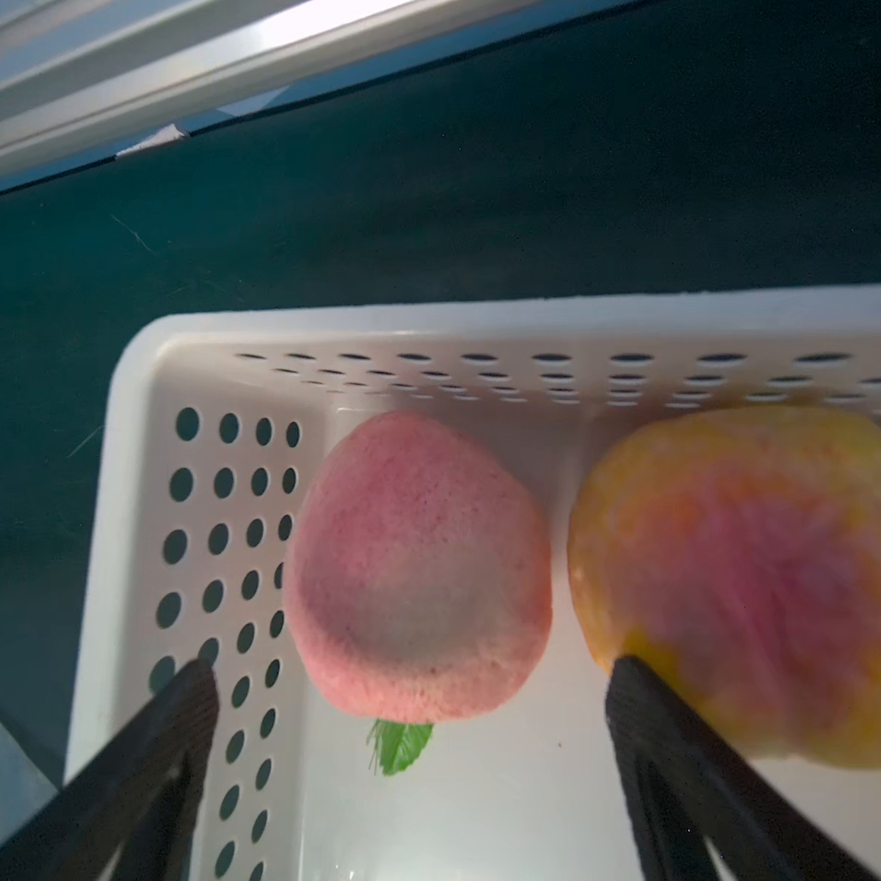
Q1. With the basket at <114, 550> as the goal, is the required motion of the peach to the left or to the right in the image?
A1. left

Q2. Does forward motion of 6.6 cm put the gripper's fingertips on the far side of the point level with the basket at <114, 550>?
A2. Yes.

